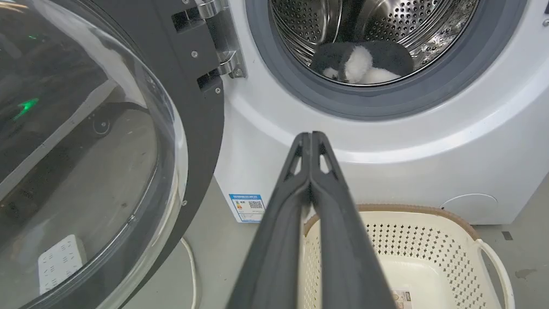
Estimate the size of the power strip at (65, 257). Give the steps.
Actual size ≈ 5.8 cm
Edge pixels: (39, 277), (82, 246)
Size in the image = sqrt((82 - 39)^2 + (277 - 246)^2) = 53 px
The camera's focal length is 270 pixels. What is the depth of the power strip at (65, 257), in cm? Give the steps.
Depth = focal length * actual size / size in the image = 270 * 5.8 / 53 = 29.5 cm
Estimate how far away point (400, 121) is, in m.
0.461
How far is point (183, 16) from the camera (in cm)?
31.9
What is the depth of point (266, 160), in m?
0.522
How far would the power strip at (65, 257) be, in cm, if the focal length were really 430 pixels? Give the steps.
Depth = focal length * actual size / size in the image = 430 * 5.8 / 53 = 47.1 cm
